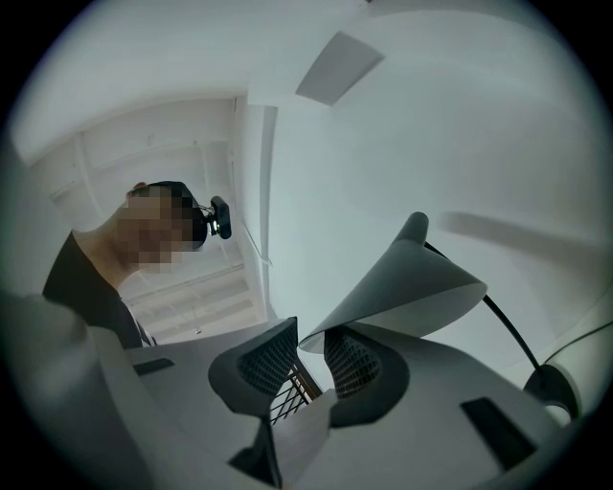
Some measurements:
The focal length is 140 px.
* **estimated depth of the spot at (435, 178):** 224 millimetres
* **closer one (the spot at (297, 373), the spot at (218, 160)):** the spot at (218, 160)
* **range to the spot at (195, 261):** 2161 millimetres
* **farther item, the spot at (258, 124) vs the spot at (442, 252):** the spot at (258, 124)
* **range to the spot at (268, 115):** 601 millimetres
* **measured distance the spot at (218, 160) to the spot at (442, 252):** 1953 millimetres
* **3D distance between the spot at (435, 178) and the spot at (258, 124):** 929 millimetres
